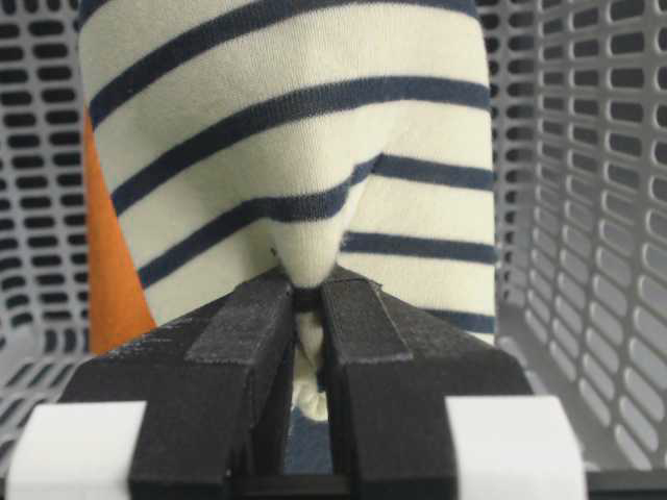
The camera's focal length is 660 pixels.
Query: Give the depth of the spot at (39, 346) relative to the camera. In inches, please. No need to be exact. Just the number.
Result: 21
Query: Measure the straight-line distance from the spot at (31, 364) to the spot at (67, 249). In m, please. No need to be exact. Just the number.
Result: 0.10
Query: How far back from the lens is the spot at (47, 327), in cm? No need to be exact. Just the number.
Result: 54
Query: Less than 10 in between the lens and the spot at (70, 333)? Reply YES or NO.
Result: NO
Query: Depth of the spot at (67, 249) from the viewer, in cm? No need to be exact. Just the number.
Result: 52
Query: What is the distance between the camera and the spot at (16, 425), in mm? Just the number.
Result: 462
